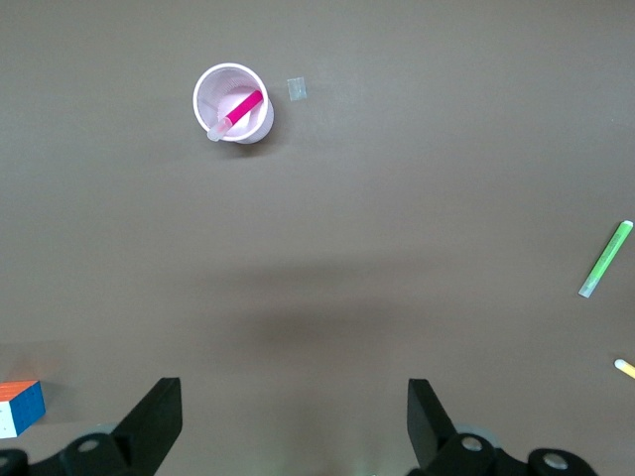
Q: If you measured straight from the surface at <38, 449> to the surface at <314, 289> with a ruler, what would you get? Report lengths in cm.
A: 54.8 centimeters.
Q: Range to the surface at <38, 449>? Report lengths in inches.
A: 25.5 inches.
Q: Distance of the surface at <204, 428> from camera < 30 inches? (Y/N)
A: Y.
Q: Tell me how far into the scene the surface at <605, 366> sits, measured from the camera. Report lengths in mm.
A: 635 millimeters.
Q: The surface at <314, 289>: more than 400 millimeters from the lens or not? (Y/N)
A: Y.
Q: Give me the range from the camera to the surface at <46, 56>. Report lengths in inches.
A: 20.9 inches.
